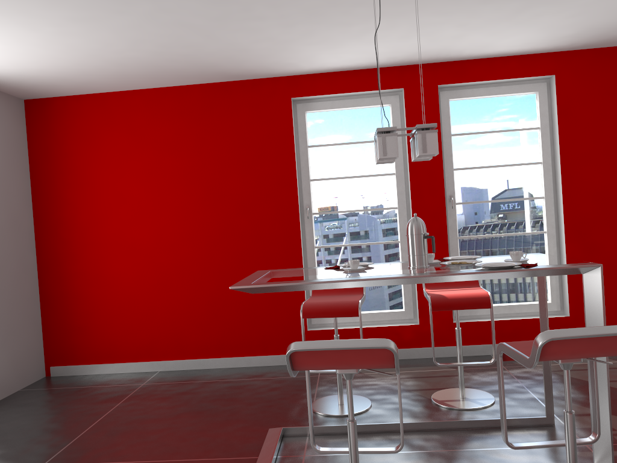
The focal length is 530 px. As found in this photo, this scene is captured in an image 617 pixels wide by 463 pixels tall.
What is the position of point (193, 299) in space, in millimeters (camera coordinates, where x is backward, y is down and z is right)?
(-4910, 628, -1060)

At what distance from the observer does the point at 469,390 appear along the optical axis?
149 inches

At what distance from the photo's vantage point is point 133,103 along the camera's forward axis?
4.91 m

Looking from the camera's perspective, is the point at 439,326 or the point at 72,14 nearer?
the point at 72,14

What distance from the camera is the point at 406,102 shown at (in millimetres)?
4725

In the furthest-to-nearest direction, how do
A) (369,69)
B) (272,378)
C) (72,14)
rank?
(369,69), (272,378), (72,14)

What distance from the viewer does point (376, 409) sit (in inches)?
140

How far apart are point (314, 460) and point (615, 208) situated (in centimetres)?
346

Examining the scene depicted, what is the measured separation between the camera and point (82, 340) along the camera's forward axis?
500 centimetres

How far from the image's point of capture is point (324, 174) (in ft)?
16.1

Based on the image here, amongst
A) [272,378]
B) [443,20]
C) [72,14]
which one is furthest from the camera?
[272,378]

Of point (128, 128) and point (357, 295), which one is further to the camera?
point (128, 128)

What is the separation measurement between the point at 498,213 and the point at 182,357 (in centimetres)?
316

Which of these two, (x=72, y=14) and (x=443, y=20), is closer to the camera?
(x=72, y=14)

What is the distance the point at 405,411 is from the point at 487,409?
52 cm

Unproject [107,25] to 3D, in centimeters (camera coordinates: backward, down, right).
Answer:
(-336, -130, -126)

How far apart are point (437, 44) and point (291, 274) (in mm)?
2382

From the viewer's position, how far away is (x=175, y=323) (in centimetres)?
493

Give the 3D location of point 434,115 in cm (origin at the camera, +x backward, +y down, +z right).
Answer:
(-471, -102, 111)

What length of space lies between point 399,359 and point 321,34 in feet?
9.22

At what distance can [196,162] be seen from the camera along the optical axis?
16.0 feet

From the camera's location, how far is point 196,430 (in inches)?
135

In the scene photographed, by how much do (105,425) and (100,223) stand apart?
6.60 ft
